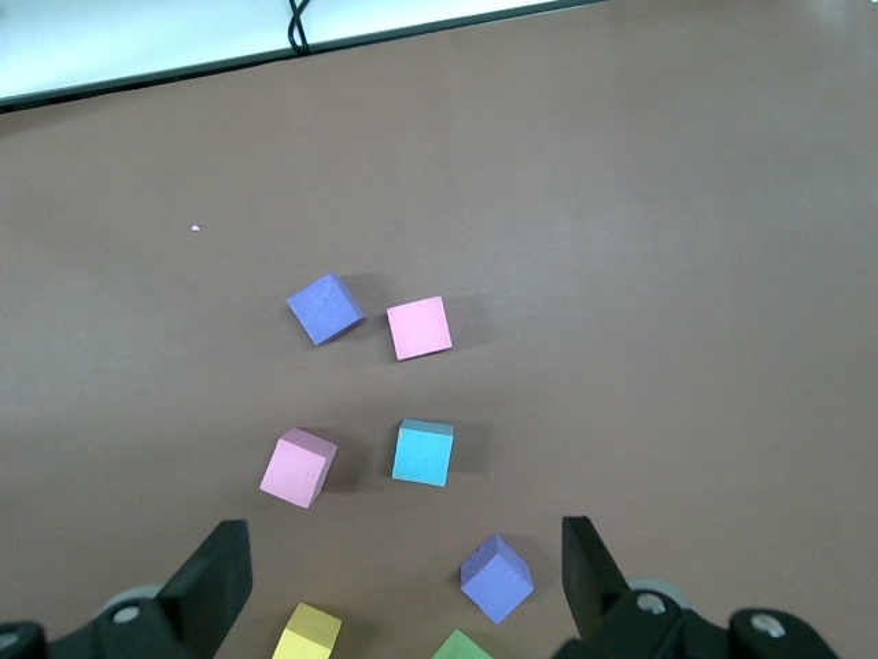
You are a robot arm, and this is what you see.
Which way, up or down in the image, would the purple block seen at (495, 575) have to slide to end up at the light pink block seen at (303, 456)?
up
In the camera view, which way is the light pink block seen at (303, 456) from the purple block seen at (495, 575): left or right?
left
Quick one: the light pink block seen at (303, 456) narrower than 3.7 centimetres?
no
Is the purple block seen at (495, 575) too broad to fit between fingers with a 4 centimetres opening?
yes
